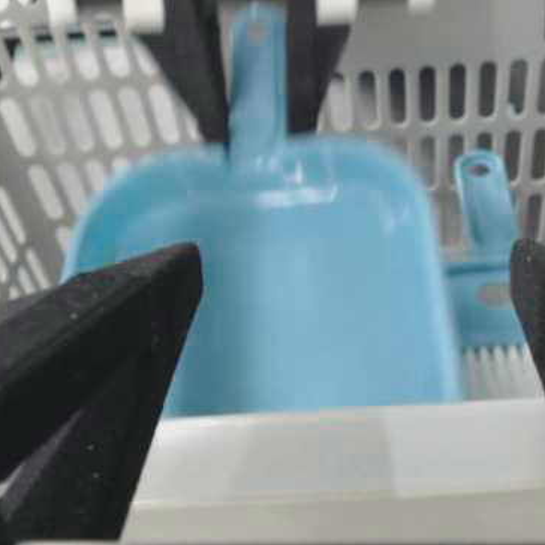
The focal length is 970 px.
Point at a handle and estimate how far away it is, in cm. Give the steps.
Location: (481, 175)
Opposite edges: (463, 211), (511, 202)
Apparent span = sqrt((511 - 463)^2 + (211 - 202)^2) = 49 px
Real span: about 2.2 cm
Depth = focal length * real span / apparent span = 970 * 2.2 / 49 = 43.6 cm
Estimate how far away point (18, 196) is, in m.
0.46
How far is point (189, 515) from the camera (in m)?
0.19
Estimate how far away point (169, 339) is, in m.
0.14
